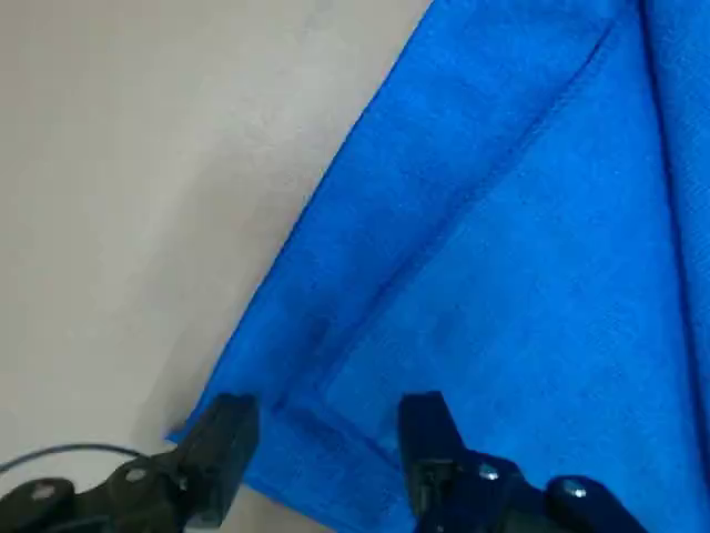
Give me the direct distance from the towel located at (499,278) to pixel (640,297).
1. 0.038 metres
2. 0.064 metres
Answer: 2
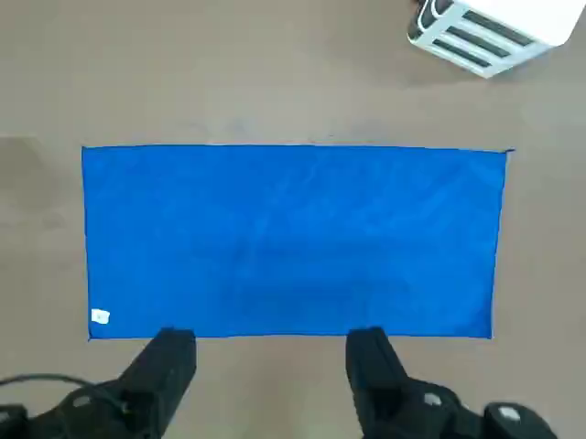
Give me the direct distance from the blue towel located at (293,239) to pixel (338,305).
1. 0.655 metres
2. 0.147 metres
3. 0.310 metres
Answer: 2
